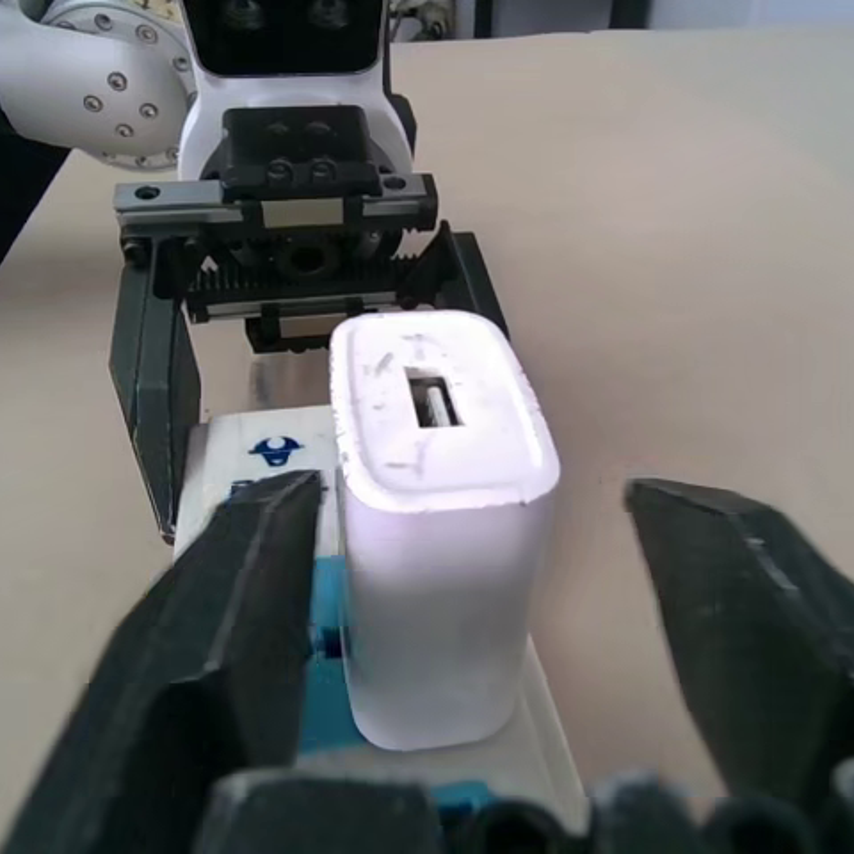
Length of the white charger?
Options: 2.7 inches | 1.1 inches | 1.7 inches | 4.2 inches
2.7 inches
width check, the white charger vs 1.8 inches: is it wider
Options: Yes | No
No
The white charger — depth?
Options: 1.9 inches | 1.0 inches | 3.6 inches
3.6 inches
